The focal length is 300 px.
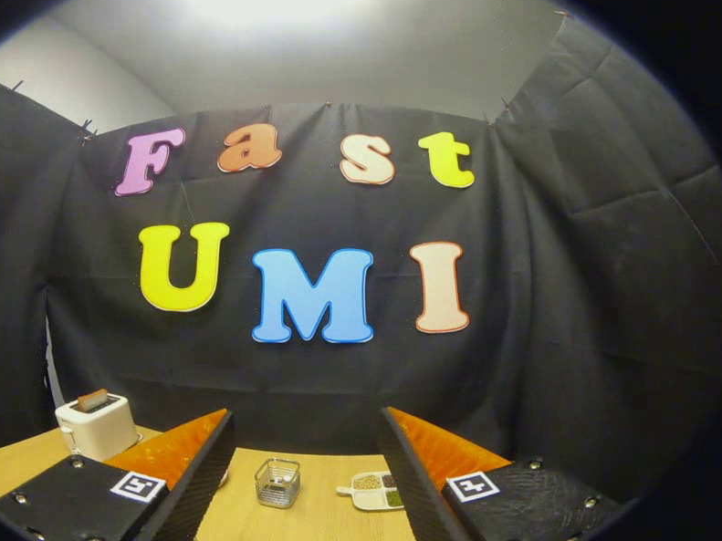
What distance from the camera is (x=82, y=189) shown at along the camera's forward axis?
0.792 meters

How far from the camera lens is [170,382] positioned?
70.0 cm

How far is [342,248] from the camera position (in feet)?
2.778

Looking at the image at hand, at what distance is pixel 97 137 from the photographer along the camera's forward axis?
0.856 m

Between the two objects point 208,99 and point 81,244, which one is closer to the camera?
point 81,244

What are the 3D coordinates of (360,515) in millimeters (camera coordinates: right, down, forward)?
(32, 535, 388)

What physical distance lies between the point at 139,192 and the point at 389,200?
2.832 feet

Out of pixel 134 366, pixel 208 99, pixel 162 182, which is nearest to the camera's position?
pixel 134 366

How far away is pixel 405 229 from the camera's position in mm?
883

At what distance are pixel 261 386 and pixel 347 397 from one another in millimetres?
243

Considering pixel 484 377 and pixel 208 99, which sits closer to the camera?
pixel 484 377

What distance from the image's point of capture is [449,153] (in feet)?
3.202

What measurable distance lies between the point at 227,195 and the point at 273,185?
0.489 ft

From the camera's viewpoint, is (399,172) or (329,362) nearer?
(329,362)

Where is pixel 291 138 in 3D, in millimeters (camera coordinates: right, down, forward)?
(-214, -529, 921)

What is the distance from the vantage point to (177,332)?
739 millimetres

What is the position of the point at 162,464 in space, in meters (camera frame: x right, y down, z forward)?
(-0.067, 0.079, 0.066)

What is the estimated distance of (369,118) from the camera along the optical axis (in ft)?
3.208

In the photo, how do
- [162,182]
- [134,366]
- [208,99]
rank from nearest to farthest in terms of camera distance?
[134,366] → [162,182] → [208,99]

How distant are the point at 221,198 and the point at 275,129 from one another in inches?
14.29

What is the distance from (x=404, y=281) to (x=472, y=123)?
0.826 metres

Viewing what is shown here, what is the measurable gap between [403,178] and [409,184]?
0.031 meters

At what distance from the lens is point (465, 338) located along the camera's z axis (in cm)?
82.7
